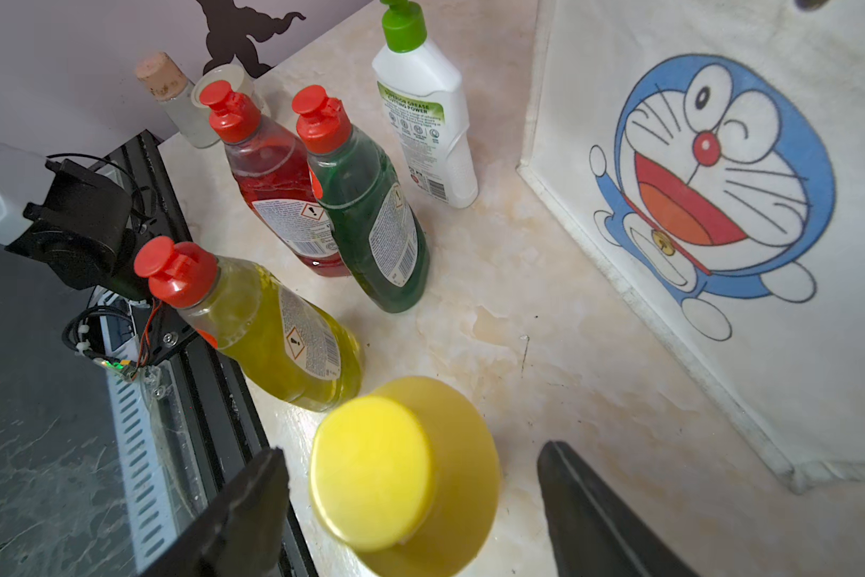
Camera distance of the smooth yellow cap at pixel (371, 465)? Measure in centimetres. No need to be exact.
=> 8 centimetres
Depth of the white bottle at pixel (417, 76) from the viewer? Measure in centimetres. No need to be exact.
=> 27 centimetres
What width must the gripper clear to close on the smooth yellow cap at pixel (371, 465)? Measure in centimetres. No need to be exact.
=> 3 centimetres
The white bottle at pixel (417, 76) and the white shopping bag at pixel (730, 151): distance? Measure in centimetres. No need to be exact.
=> 20 centimetres
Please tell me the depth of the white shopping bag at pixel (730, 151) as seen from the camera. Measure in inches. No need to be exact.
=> 7 inches
